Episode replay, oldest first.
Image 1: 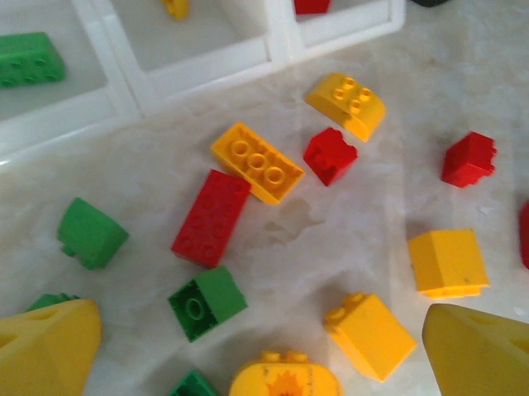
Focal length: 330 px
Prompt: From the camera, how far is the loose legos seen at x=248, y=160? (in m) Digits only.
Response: 0.235

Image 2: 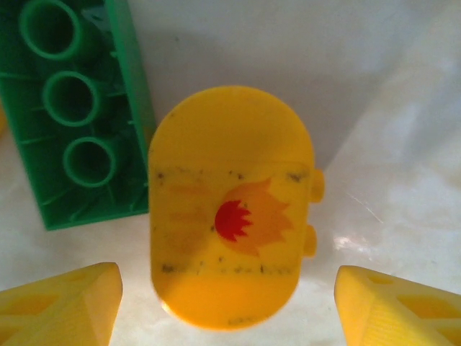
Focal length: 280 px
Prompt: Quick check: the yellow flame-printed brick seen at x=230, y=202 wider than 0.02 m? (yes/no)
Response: yes

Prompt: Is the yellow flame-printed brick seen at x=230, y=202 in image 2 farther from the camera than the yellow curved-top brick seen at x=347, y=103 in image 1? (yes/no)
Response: no

